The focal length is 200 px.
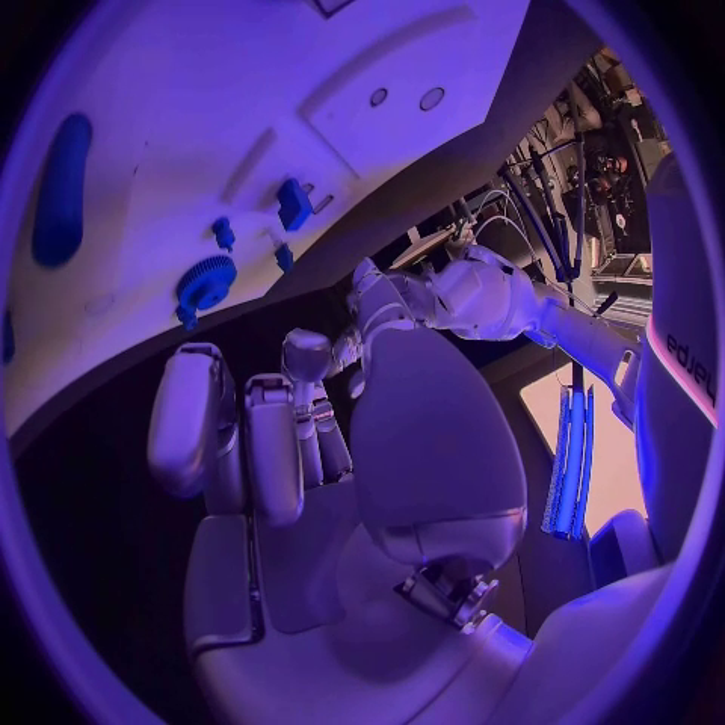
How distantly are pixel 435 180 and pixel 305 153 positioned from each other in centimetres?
27.5

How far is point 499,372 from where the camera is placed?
2399mm

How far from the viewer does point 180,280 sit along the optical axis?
0.429ft

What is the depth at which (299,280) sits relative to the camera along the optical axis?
408mm

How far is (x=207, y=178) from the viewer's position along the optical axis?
0.253ft

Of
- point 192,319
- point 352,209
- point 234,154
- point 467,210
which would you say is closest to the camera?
point 234,154

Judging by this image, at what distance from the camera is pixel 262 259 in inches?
8.40

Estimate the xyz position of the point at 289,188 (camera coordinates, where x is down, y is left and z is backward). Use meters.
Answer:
(-0.096, 0.046, -0.116)

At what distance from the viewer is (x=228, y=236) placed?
118 millimetres

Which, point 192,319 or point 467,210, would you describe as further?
point 467,210

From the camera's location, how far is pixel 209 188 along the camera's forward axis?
83mm

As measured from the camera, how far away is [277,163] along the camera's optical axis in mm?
97

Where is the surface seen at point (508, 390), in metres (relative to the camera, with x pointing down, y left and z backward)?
(0.279, -1.865, -2.096)

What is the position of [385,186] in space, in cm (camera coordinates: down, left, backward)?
(-18.2, -3.8, -22.5)

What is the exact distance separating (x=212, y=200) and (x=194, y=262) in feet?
0.187

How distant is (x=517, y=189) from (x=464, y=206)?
72.5 centimetres

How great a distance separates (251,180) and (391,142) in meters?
0.119

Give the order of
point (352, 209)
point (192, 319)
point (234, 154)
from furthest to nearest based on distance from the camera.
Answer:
point (352, 209) → point (192, 319) → point (234, 154)

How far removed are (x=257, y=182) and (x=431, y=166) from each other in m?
0.240

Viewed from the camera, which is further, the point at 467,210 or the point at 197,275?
the point at 467,210

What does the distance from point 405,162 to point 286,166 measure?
148mm

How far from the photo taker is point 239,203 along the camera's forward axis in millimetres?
106
